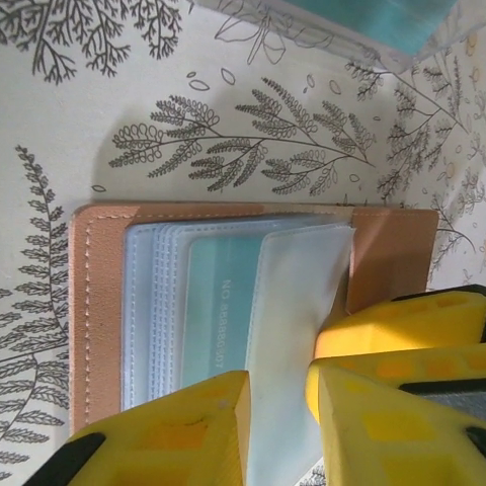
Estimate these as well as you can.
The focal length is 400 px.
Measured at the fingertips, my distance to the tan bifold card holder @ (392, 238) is 10 cm.
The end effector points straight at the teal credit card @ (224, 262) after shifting 2 cm to the left and 2 cm up.
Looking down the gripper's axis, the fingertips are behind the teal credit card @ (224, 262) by 3 cm.
